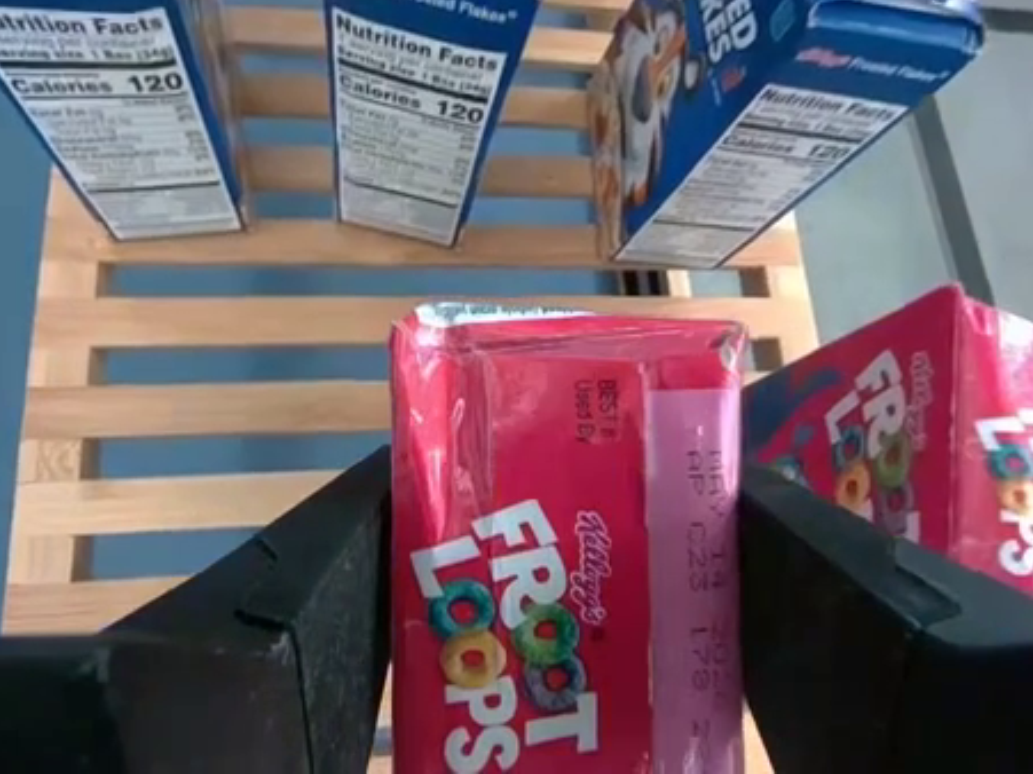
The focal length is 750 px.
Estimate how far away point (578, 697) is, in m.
0.09
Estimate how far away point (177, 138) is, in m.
0.18
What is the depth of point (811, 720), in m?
0.07
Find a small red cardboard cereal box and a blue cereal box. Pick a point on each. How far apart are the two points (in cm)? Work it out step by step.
Small red cardboard cereal box: pixel (564, 408), depth ≈ 8.9 cm
Blue cereal box: pixel (784, 44), depth ≈ 15.5 cm
Offset in the image plane ≈ 8.9 cm
Depth offset = 15.5 - 8.9 = 6.6 cm
Total distance = √(offset in the image plane² + depth offset²) = √(8.9² + 6.6²) = 11.1 cm
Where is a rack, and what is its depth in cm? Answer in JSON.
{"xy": [76, 507], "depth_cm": 21.2}
